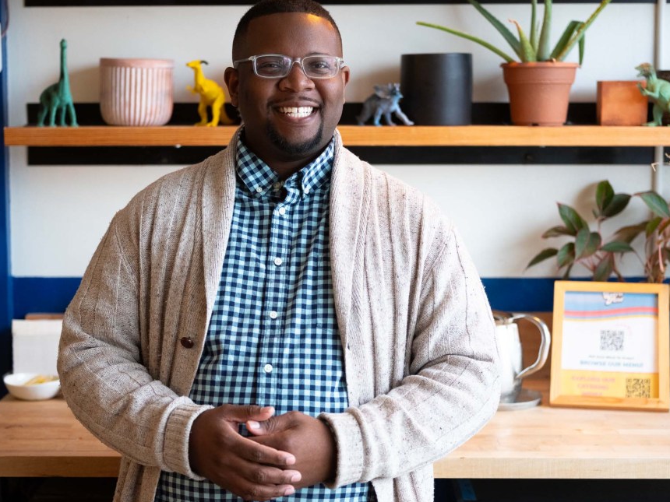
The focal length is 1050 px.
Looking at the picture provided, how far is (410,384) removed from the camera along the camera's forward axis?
5.19 feet

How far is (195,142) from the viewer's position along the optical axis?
2.51 meters

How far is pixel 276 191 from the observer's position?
5.56ft

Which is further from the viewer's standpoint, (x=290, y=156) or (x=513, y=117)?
(x=513, y=117)

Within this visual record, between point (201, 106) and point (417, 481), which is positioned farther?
point (201, 106)

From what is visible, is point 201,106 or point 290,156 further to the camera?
point 201,106

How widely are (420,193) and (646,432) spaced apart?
2.95ft

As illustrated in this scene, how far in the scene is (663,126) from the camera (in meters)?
2.54

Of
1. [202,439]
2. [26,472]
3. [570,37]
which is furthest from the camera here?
[570,37]

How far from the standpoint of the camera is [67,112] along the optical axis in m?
2.66

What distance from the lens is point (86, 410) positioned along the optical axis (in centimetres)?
159

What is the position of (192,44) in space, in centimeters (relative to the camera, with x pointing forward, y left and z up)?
(270, 37, 53)

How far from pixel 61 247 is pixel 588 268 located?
1.38 meters

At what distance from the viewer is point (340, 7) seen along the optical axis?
268 cm

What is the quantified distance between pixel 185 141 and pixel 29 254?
1.91ft

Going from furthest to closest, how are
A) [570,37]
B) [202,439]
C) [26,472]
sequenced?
[570,37] > [26,472] > [202,439]

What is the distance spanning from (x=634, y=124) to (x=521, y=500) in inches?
38.0

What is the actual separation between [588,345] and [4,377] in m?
1.44

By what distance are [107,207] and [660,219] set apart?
1399 millimetres

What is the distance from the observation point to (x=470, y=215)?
2.75 m

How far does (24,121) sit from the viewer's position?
8.92ft

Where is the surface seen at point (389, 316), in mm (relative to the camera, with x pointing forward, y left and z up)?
(1621, -84, -100)

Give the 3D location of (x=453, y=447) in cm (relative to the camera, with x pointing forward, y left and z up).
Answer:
(159, -18, -30)
